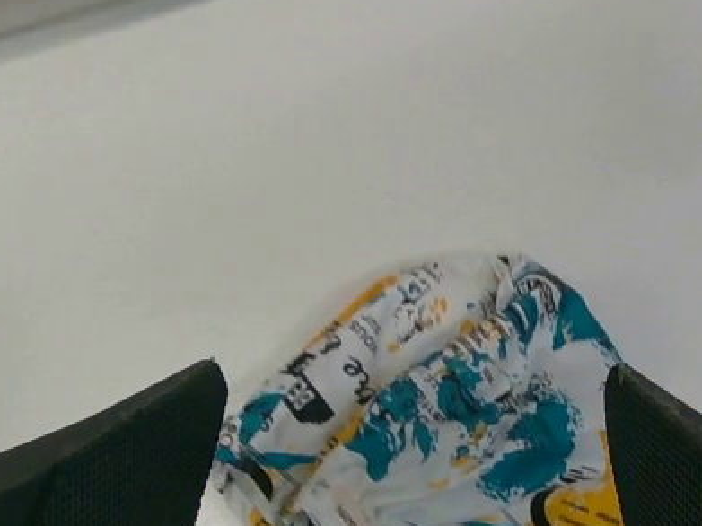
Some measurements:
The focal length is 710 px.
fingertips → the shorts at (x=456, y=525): 28.0 centimeters
